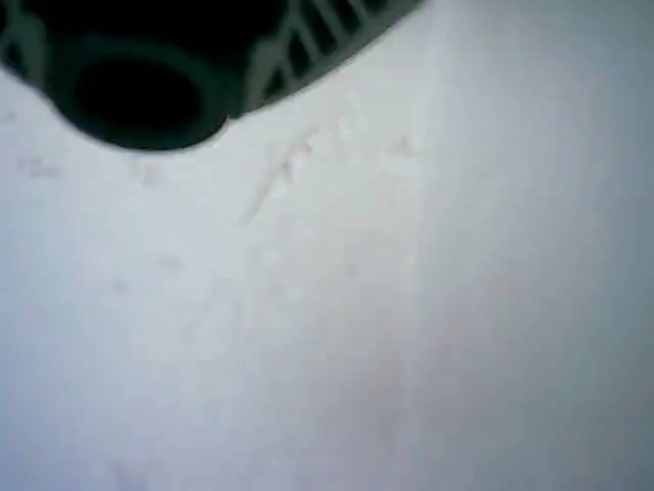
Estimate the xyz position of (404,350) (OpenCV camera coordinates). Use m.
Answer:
(0.038, 0.059, 0.262)

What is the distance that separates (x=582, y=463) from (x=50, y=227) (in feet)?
1.062

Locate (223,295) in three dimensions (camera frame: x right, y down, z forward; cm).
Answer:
(-6.2, 2.7, 25.0)

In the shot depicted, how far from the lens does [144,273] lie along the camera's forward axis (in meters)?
0.245

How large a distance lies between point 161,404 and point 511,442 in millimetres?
195

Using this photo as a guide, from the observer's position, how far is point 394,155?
0.262 m

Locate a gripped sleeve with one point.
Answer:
(134, 97)

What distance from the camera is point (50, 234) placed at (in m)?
0.242

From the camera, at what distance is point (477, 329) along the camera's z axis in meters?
0.267

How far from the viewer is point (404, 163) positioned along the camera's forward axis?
10.34 inches

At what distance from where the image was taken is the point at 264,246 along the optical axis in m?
0.253

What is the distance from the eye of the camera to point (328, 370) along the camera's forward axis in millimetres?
257

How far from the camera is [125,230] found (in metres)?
0.245

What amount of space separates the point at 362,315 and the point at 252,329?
61 mm

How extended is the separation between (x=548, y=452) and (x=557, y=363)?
0.051m
